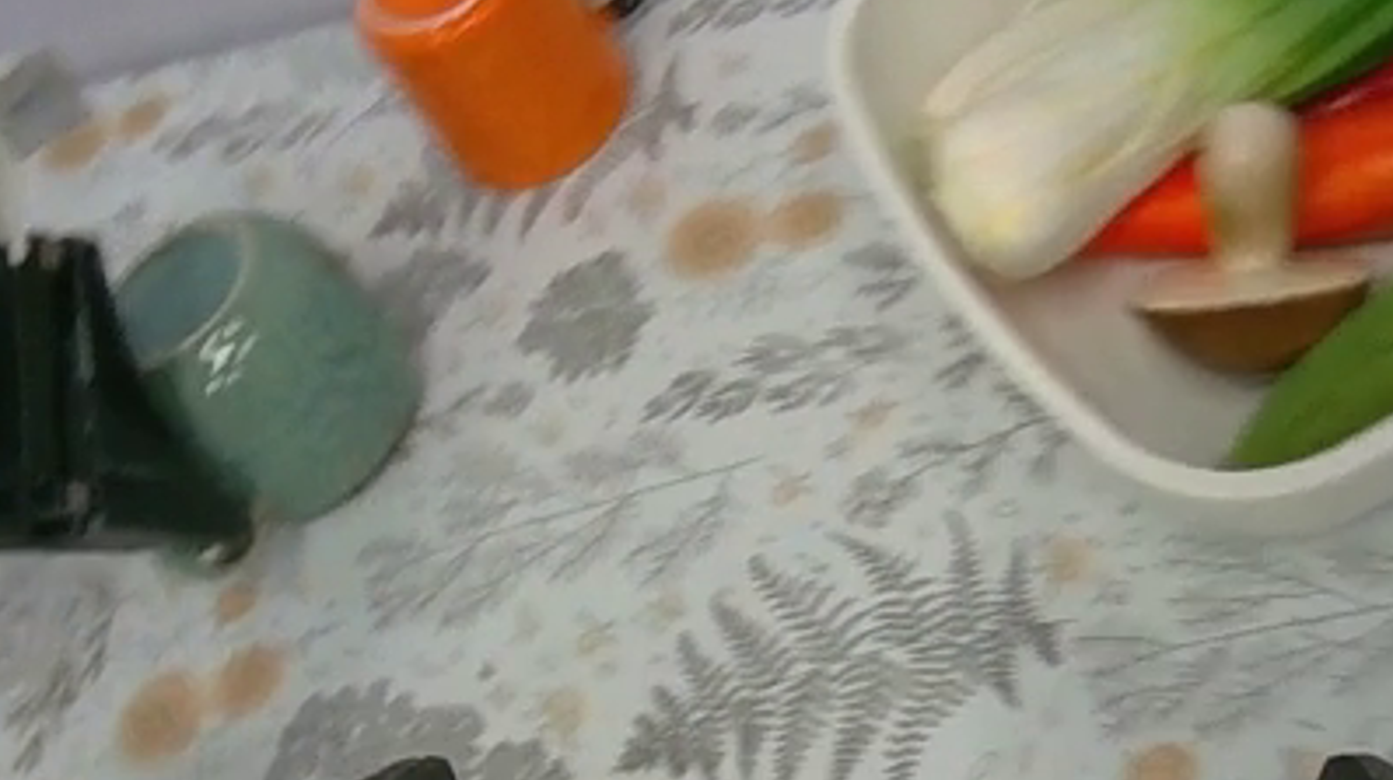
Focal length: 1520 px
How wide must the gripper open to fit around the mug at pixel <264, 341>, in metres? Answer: About 0.110 m.
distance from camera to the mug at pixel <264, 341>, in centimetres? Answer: About 53.8 cm.
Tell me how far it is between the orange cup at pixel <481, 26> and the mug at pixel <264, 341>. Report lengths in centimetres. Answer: About 15.3 cm.
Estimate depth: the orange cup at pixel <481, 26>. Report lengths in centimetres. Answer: About 58.5 cm.
